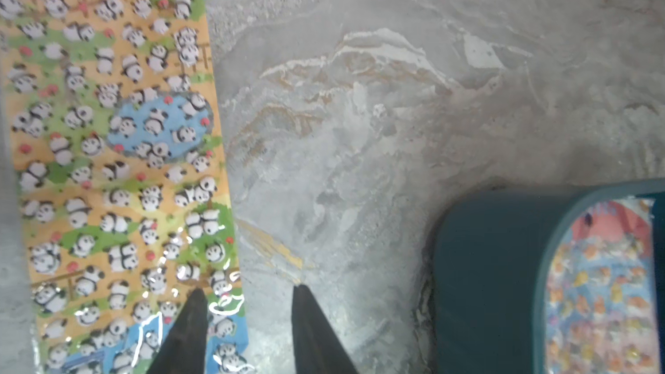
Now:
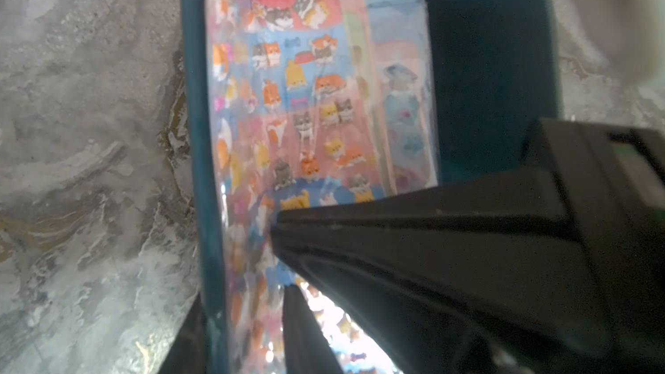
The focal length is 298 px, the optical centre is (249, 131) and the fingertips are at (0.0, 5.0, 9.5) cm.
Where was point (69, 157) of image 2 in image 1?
[357, 330]
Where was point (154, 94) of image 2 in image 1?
[409, 281]
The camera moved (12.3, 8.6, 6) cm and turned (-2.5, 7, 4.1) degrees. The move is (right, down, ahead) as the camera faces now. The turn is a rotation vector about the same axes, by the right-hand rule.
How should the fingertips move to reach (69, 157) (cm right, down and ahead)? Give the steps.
Same point in image 1: (357, 330)
Lens distortion: small
Corrected for the turn = (357, 330) rotated by (2.5, -7, -4.1) degrees = (328, 298)
Shift in x = 328 - 69 = 259 px
Pixels from centre = 328 - 249 = 79 px
Depth = (focal length * move right - pixels from centre * move ahead) / shift = (298 * 12.3 - 79 * 6) / 259 = (3665.4 - 474) / 259 = 3191.4 / 259 = 12.3 cm
Right of the camera = (x - centre x) * depth / focal length = (69 - 249) * 12.3 / 298 = -7.4 cm
Down from the camera = (y - centre y) * depth / focal length = (157 - 131) * 12.3 / 298 = 1.1 cm
From the fingertips = (right, down, depth) - fingertips = (-7.4, 1.1, 12.3) - (0.0, 5.0, 9.5) = (-7.4, -3.9, 2.8) cm
Between the fingers? no
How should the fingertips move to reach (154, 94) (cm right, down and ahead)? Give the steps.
Same point in image 1: (409, 281)
Lens distortion: small
Corrected for the turn = (409, 281) rotated by (2.5, -7, -4.1) degrees = (371, 248)
Shift in x = 371 - 154 = 217 px
Pixels from centre = 371 - 249 = 122 px
Depth = (focal length * move right - pixels from centre * move ahead) / shift = (298 * 12.3 - 122 * 6) / 217 = (3665.4 - 732) / 217 = 2933.4 / 217 = 13.5 cm
Right of the camera ≈ -4.3 cm
Down from the camera ≈ -1.5 cm
From the fingertips = (right, down, depth) - fingertips = (-4.3, -1.5, 13.5) - (0.0, 5.0, 9.5) = (-4.3, -6.5, 4.0) cm
Between the fingers? no
